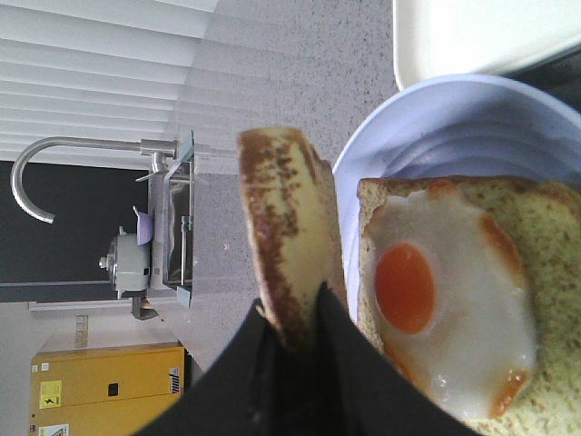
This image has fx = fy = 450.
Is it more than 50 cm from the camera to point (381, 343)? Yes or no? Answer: No
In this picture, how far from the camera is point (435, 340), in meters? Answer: The depth is 0.173 m.
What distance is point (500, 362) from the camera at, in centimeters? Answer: Somewhere near 14.7 cm.
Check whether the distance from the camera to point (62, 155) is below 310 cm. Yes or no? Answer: Yes
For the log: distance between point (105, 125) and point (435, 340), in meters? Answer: approx 1.387 m
